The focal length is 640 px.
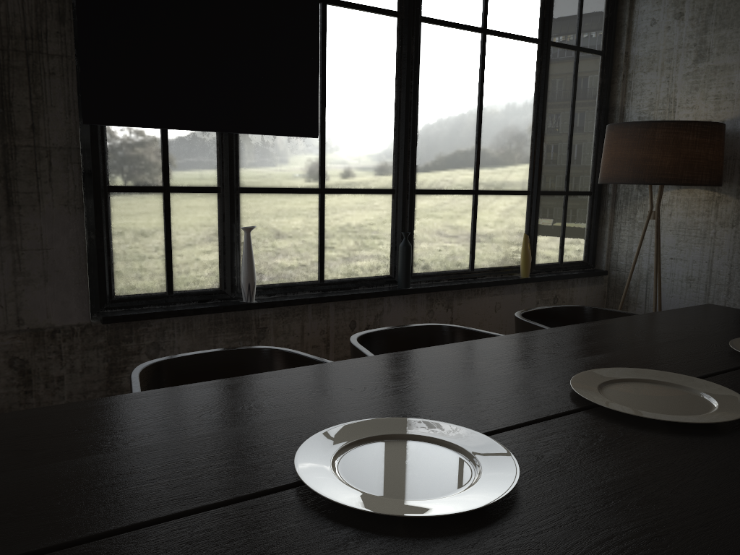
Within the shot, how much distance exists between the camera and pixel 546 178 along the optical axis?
471cm

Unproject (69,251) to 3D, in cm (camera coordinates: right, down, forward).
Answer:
(-139, -22, 295)

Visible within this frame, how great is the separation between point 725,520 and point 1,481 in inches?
60.9

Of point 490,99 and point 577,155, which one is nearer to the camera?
point 490,99

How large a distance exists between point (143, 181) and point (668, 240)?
362 centimetres

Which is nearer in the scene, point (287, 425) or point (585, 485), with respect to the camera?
point (585, 485)

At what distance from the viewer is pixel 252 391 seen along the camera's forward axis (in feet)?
6.69

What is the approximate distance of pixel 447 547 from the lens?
3.93ft

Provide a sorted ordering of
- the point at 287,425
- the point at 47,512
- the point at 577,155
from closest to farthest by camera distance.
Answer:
1. the point at 47,512
2. the point at 287,425
3. the point at 577,155

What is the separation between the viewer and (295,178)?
362 centimetres

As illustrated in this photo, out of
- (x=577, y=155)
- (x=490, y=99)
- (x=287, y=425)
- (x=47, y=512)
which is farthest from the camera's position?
(x=577, y=155)

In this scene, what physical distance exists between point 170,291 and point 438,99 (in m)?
2.05

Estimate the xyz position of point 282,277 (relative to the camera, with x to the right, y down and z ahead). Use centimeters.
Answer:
(-50, -12, 368)

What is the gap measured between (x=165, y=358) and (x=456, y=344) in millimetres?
1165

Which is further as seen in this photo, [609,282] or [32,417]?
[609,282]

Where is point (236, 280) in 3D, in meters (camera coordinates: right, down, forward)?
(-0.73, -0.10, 3.50)

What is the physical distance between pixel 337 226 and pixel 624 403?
7.23 feet

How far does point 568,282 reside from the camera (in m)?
4.88

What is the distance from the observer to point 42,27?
108 inches

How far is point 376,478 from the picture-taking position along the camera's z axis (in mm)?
1464

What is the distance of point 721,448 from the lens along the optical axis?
1.68 m

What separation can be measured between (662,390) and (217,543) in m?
1.58

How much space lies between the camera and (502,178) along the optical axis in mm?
4475
